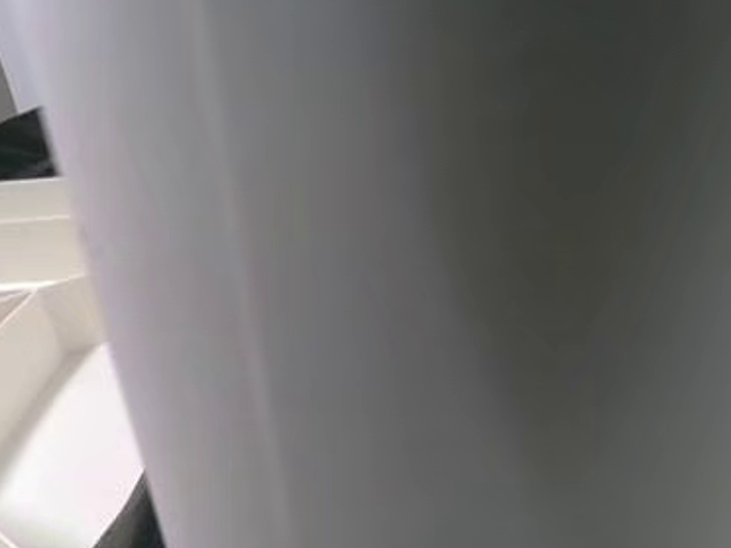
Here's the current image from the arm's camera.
> Depth to point (181,313), please. I need it in cm. Spell it out.
five centimetres
> How far off is point (531,313) from whoever took this picture? I need it in cm. Spell it out.
five centimetres
> Does point (8,507) or point (219,224) sit farther from the camera?
point (8,507)
> camera to point (213,429) distance pls
I need it in cm. Spell it out.
five centimetres
> Checking: how far is point (696,275) from my camera right now? I need it in cm. Spell it out.
five centimetres
